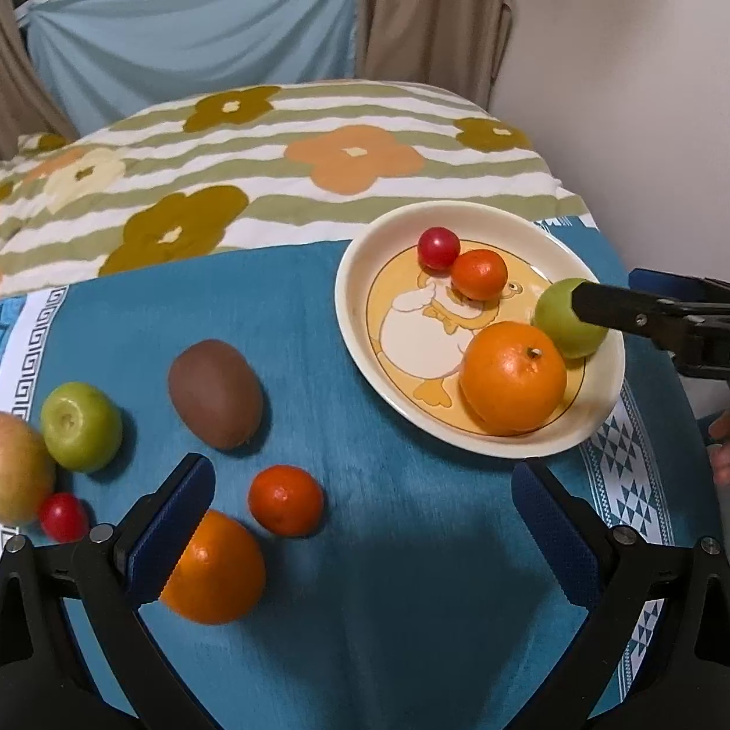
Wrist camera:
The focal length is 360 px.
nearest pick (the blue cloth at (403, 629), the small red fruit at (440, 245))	The blue cloth.
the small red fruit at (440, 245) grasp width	3.1 centimeters.
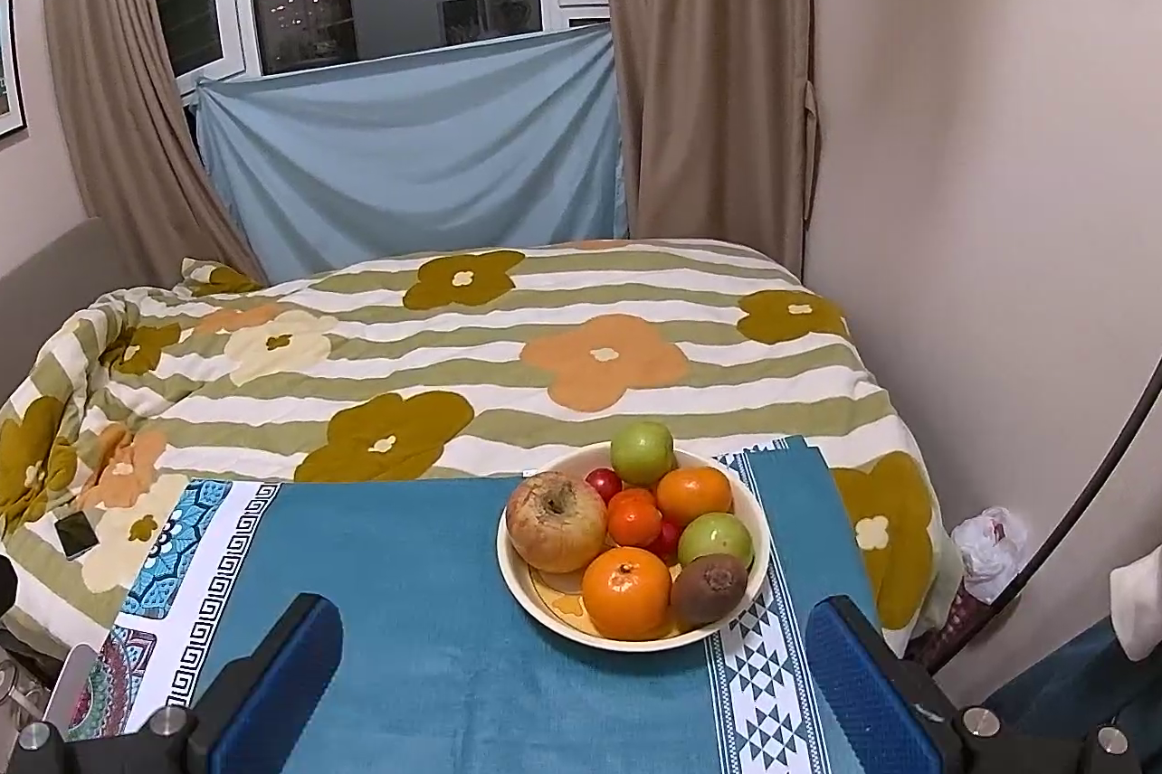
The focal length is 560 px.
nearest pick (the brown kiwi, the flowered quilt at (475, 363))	The brown kiwi.
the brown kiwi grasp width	5.3 centimeters.
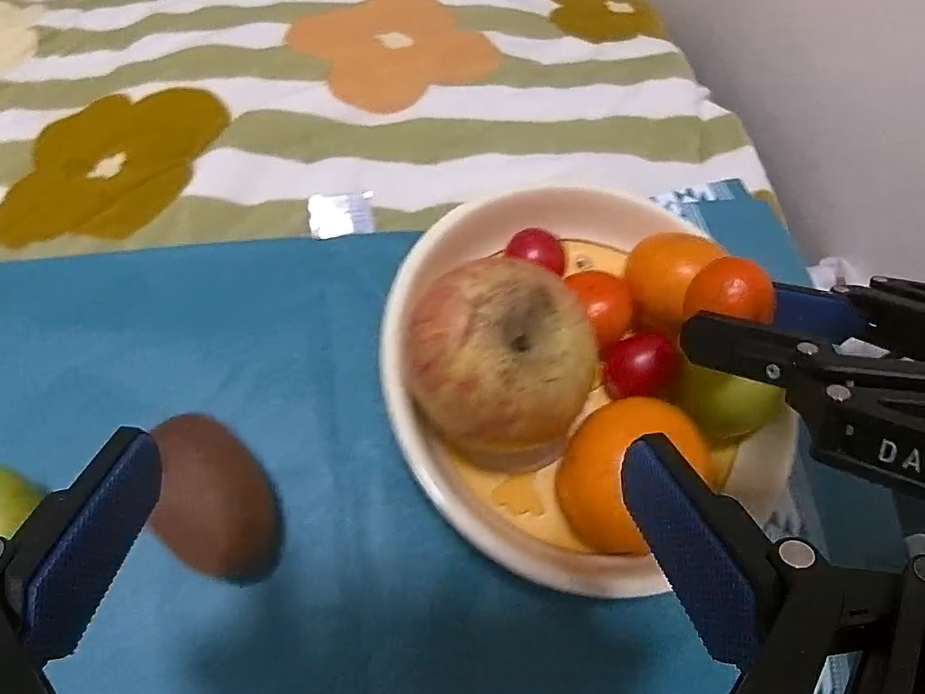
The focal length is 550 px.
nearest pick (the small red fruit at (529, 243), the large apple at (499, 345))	The large apple.
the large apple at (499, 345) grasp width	7.0 centimeters.
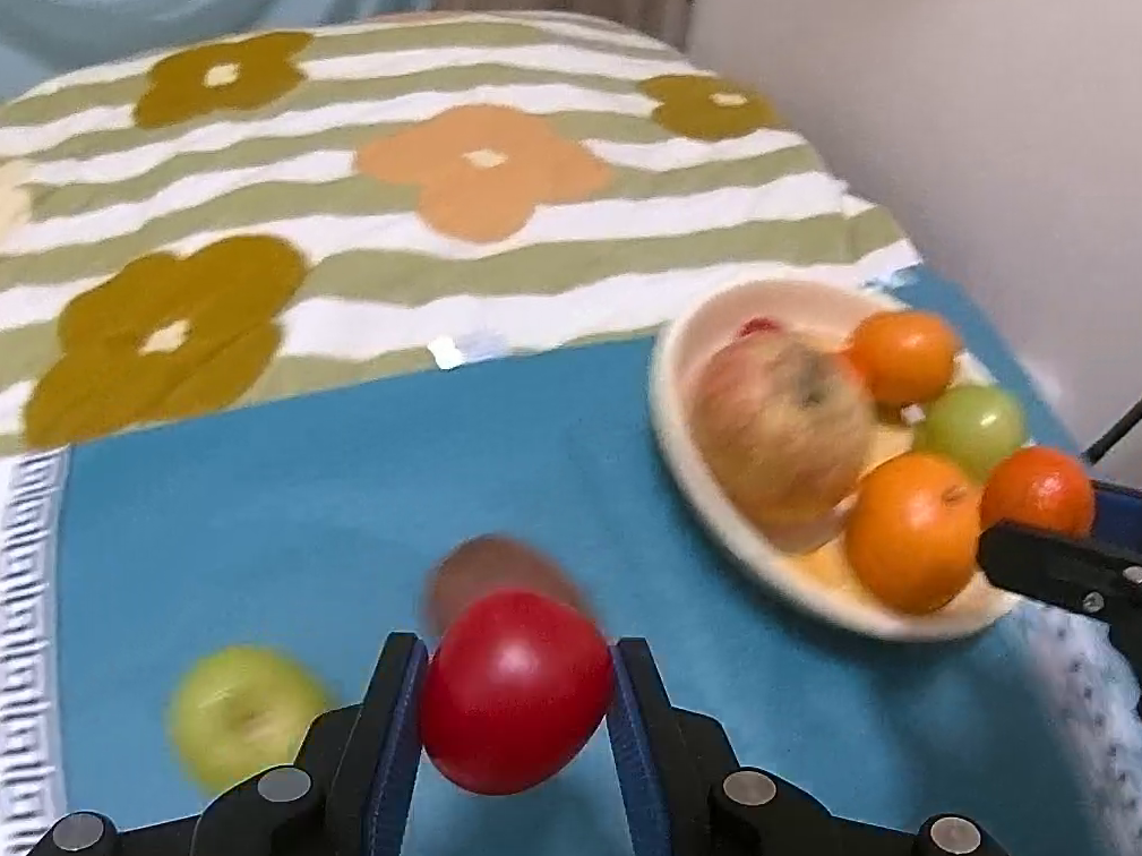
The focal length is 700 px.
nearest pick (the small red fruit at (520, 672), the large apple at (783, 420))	The small red fruit.
